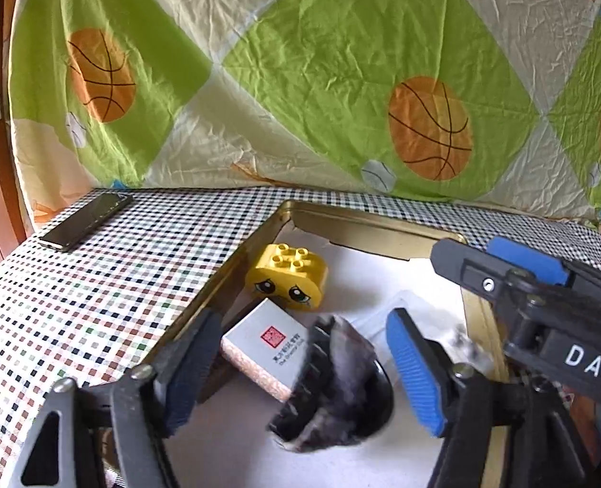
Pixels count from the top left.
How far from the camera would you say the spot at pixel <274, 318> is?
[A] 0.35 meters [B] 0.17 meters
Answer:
[B] 0.17 meters
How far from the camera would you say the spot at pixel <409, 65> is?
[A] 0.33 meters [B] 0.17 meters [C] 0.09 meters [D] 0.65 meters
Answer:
[A] 0.33 meters
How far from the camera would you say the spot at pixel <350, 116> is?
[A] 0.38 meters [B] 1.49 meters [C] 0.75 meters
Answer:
[A] 0.38 meters
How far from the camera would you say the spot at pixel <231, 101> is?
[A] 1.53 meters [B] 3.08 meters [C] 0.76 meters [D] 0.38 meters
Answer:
[D] 0.38 meters
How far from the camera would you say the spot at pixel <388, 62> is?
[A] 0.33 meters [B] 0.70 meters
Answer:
[A] 0.33 meters
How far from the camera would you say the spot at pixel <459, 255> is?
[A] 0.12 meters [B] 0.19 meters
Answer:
[A] 0.12 meters
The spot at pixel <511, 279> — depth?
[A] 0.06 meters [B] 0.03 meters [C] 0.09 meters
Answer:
[C] 0.09 meters
